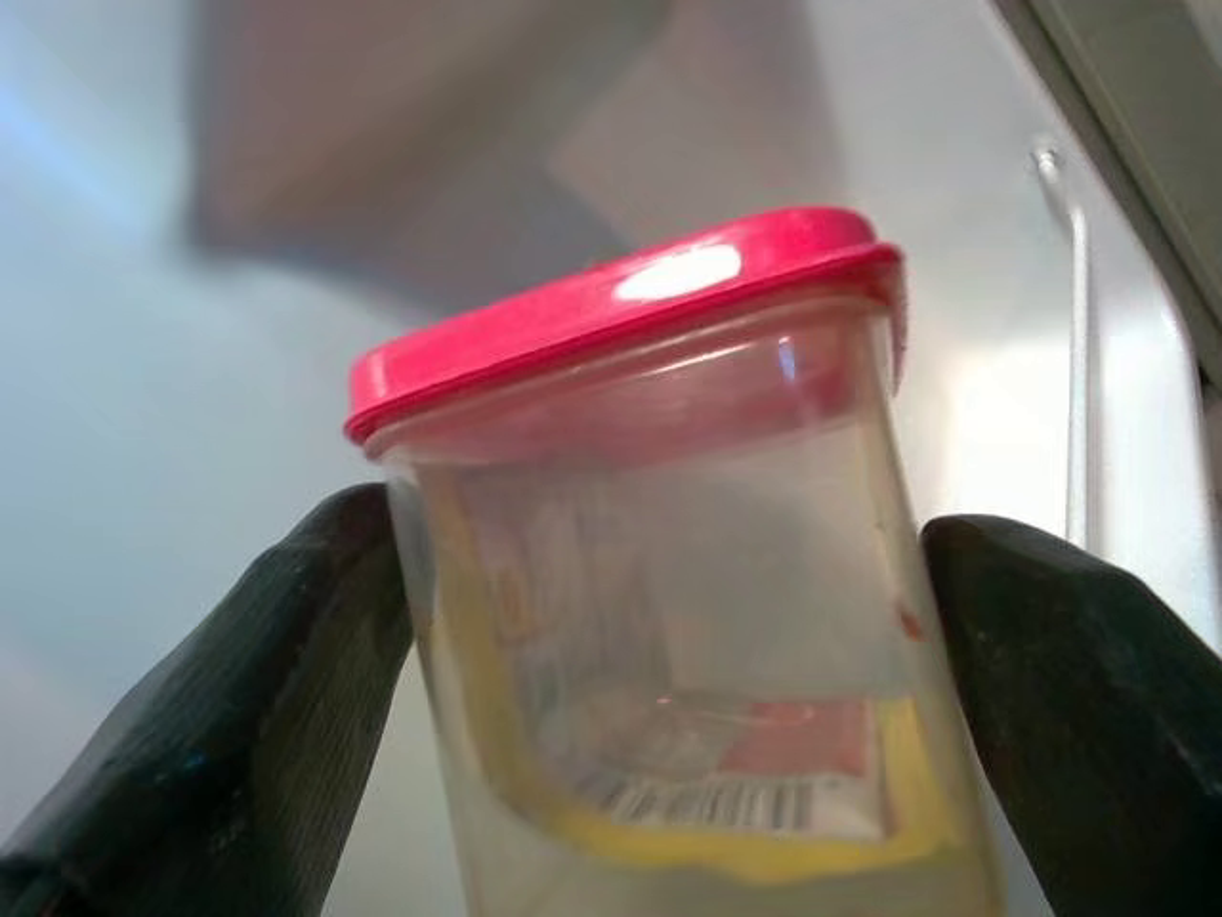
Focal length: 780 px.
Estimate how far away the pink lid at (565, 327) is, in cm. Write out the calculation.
Actual size ≈ 5.3 cm
Edges: (362, 360), (897, 274)
Size in the image = √((897 - 362)² + (360 - 274)²) = 542 px
Depth = focal length × actual size / size in the image = 780 × 5.3 / 542 = 7.6 cm
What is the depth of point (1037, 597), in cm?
7.2
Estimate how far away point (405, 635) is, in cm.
9.6
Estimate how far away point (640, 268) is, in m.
0.074
